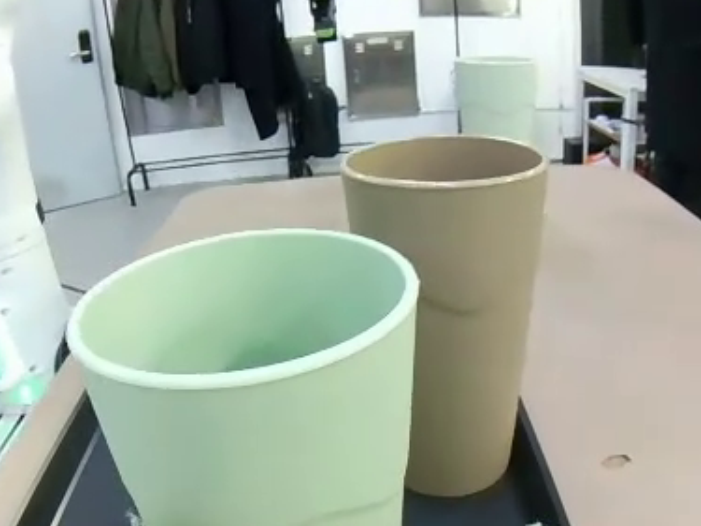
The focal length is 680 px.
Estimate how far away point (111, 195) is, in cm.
397.6
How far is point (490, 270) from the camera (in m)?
0.25
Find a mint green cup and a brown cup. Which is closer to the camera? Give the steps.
Mint green cup: pixel (309, 399), depth ≈ 13.3 cm
Brown cup: pixel (455, 203), depth ≈ 23.7 cm
Depths: 13.3 < 23.7
Closer: mint green cup
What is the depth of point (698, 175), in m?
1.90
